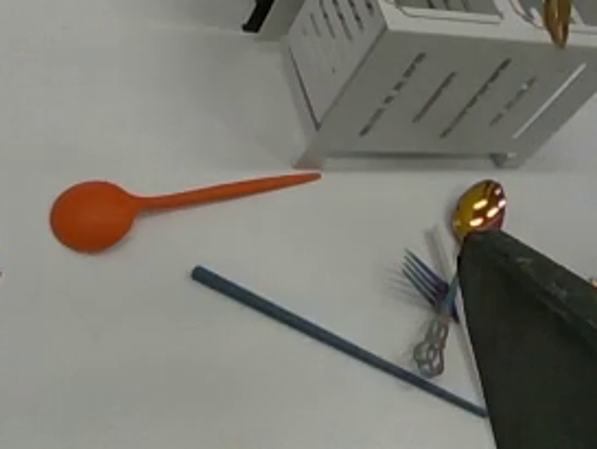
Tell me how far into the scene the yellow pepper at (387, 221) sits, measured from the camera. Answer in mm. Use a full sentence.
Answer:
There isn't a yellow pepper in this view.
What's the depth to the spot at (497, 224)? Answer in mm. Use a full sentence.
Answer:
The distance from the camera to the spot at (497, 224) is 573 mm.
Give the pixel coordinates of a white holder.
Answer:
(451, 33)
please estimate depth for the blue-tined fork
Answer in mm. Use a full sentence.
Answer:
The blue-tined fork appears at a camera distance of 537 mm.
